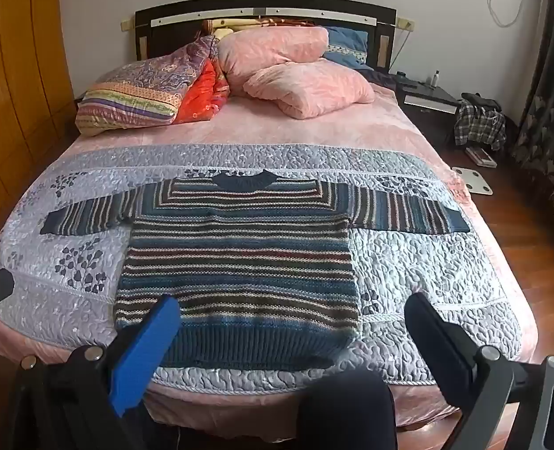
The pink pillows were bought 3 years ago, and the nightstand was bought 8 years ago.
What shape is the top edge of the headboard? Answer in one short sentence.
The top edge of the headboard is gently curved, like a shallow arch.
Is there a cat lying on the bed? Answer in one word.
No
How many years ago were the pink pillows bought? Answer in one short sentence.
The pink pillows were bought 3 years ago.
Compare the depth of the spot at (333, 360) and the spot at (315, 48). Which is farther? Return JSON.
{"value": "spot at (315, 48)"}
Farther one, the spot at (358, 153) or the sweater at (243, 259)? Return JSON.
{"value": "spot at (358, 153)"}
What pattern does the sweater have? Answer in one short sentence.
The sweater has horizontal stripes across its body.
